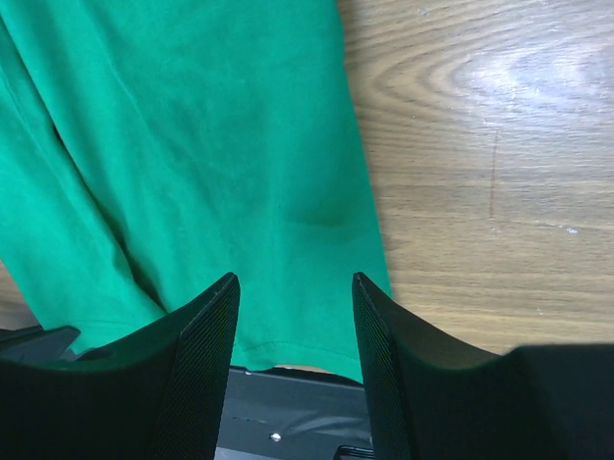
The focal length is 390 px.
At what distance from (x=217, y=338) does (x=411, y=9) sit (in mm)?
125

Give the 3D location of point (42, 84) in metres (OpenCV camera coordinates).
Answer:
(-0.123, -0.068, 0.178)

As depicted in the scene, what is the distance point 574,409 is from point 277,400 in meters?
0.291

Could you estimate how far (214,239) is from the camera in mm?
211

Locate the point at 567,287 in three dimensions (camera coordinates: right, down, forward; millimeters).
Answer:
(122, 27, 178)

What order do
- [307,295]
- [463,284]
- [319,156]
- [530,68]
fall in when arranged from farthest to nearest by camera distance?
[307,295] > [463,284] > [319,156] > [530,68]

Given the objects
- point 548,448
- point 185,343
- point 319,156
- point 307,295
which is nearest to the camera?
point 548,448

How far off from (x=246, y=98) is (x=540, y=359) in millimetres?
150

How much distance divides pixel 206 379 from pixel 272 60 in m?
0.116

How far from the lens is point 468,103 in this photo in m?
0.143

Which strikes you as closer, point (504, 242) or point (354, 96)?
point (354, 96)

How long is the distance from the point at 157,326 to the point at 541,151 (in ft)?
0.484

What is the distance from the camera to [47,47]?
0.167 meters

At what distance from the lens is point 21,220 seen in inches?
9.49

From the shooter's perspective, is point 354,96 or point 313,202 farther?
point 313,202

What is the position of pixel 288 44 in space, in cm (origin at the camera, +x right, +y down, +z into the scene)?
(-0.7, -7.0, 14.4)

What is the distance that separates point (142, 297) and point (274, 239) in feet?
0.363

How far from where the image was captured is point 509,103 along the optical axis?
0.139 m

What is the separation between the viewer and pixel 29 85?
0.600 ft

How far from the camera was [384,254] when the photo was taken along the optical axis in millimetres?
192

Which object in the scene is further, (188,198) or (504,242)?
(188,198)

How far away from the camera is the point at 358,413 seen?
280mm

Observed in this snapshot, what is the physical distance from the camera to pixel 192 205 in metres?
0.200
